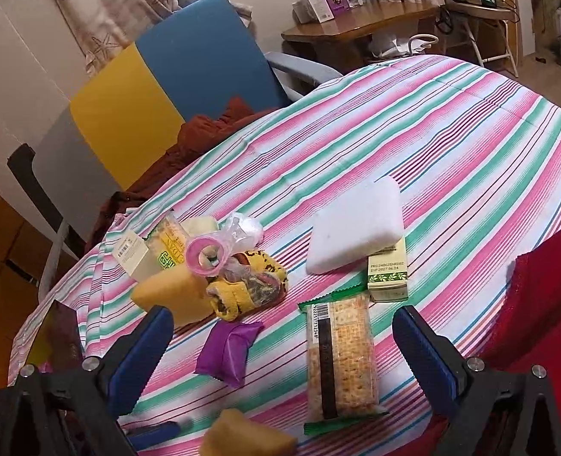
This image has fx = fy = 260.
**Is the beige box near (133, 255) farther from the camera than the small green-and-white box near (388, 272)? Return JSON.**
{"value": true}

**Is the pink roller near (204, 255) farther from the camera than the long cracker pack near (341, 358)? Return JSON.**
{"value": true}

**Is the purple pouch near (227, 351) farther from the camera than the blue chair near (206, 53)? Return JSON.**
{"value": false}

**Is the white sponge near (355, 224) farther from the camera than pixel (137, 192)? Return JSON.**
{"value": false}

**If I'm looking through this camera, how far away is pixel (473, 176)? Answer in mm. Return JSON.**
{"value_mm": 224}

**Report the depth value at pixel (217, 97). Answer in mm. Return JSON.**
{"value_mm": 860}

